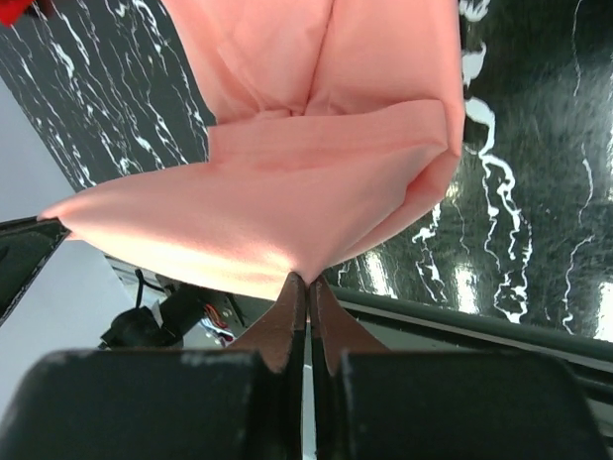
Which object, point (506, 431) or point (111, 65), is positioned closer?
point (506, 431)

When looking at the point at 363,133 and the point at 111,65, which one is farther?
the point at 111,65

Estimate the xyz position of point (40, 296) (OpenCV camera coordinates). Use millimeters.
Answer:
(-503, 126, 733)

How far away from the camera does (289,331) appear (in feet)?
0.29

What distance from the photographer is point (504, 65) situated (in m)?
0.21

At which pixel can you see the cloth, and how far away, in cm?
(309,139), 26.0 cm

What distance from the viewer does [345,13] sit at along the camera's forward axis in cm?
23.5

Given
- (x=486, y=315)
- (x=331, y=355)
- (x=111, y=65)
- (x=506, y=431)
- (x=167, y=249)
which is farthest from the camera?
(x=111, y=65)

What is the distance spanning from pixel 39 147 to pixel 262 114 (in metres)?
0.58

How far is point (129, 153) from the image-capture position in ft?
1.68

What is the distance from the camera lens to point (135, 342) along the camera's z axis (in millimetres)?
529

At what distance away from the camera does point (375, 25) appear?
0.23 metres

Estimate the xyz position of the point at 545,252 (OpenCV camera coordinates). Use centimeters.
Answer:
(16.0, 1.5, 25.5)

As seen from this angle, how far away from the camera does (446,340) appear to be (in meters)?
0.36

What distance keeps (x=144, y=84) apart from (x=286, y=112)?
20.9cm

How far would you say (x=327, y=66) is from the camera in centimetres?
26.0

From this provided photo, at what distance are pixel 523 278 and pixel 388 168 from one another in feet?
0.50

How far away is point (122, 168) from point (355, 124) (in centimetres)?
42.1
